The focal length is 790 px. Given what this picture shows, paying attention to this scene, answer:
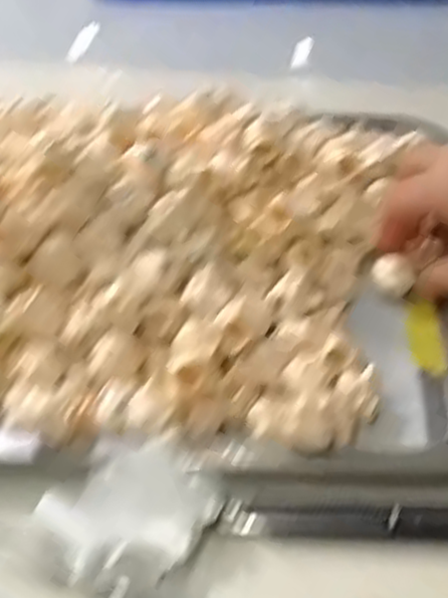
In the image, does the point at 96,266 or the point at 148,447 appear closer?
the point at 148,447

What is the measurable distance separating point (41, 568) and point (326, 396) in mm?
125

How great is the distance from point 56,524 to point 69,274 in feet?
0.36

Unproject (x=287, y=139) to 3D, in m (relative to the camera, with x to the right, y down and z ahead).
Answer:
(0.035, -0.088, 0.436)

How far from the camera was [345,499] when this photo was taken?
0.31m

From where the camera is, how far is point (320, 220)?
39.0 centimetres

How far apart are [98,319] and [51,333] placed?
0.078ft

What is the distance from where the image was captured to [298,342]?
34.6 cm

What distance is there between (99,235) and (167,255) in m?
0.03

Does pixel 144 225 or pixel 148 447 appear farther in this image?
pixel 144 225

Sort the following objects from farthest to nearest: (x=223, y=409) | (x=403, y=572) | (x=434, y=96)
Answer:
(x=434, y=96) > (x=223, y=409) > (x=403, y=572)

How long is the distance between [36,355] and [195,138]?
0.14 meters

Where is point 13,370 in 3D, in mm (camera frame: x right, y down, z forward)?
(-89, 30, 347)

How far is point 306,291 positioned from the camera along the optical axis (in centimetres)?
35.8

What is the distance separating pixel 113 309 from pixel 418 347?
14.4 cm

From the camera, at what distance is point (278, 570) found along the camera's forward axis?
11.76 inches

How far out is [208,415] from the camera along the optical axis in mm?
335

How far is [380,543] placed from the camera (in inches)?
11.87

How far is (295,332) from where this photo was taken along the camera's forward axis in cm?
34.9

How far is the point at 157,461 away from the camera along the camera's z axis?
0.31 m

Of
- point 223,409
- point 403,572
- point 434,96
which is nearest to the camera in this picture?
point 403,572

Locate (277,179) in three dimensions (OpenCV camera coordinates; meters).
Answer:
(0.027, -0.060, 0.396)
